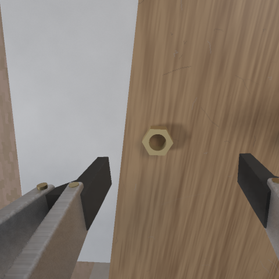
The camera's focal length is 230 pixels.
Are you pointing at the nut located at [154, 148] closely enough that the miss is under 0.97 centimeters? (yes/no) No
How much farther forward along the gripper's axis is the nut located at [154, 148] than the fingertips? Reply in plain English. Projected onto the approach axis, the distance from the fingertips to the nut located at [154, 148] comes to 7.3 centimeters.
